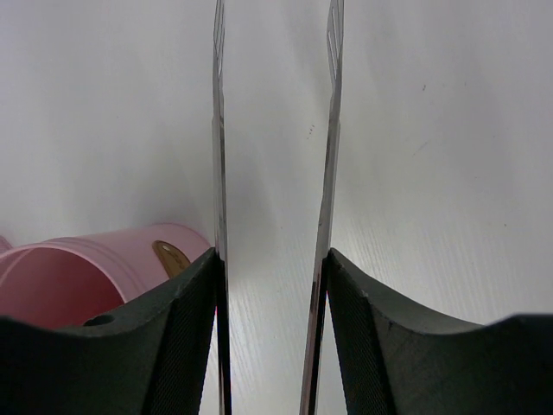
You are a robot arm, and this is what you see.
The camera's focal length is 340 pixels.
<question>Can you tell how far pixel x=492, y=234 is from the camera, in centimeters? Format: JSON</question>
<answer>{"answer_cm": 29.3}</answer>
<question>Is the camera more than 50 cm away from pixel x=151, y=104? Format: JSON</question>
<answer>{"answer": false}</answer>
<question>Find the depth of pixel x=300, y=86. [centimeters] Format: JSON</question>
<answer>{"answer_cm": 30.8}</answer>
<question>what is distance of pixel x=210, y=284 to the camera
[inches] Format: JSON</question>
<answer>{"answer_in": 4.9}</answer>
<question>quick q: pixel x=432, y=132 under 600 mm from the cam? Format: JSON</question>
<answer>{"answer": true}</answer>
